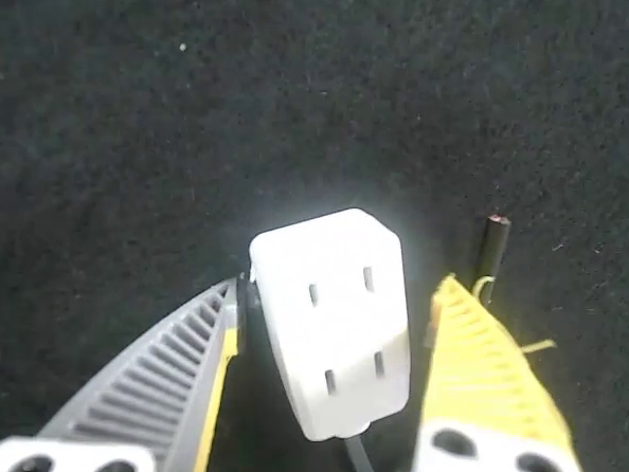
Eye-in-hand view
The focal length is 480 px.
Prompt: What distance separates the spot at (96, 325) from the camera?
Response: 4.2 in

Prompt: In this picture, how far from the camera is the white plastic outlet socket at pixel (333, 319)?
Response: 3.6 in

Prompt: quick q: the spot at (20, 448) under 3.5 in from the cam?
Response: yep

